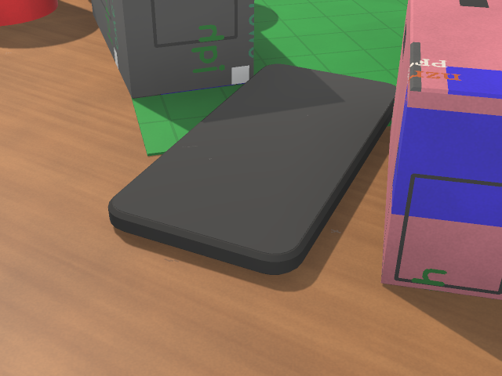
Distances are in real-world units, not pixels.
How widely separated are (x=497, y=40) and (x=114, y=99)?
7.28 inches

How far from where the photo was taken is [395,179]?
0.621 ft

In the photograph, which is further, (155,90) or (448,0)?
(155,90)

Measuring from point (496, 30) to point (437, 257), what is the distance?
0.074 m

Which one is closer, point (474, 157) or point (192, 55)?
point (474, 157)

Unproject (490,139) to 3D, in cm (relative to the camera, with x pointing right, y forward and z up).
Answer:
(6.3, 17.3, 1.3)

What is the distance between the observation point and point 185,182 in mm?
239

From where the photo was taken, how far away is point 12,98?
0.319m

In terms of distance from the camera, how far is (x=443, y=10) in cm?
22.4

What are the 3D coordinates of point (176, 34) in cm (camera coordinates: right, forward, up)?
(-3.5, 30.7, 7.2)

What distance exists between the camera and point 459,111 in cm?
17.1

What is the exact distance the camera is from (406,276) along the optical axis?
7.98 inches

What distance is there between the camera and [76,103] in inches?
12.39

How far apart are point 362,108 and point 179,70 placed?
9.0 cm

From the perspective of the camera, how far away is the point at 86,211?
0.784 feet

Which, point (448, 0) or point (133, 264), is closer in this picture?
point (133, 264)

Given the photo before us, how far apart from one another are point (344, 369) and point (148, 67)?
18.5 cm

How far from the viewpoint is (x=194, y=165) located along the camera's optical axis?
0.249m

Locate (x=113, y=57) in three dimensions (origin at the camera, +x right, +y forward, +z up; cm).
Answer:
(-7.5, 35.8, 7.1)

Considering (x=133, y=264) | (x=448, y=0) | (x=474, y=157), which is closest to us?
(x=474, y=157)

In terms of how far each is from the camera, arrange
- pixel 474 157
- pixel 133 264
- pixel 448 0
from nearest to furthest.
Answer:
1. pixel 474 157
2. pixel 133 264
3. pixel 448 0

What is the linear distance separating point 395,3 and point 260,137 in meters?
0.229

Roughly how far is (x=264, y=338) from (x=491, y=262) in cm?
7.0
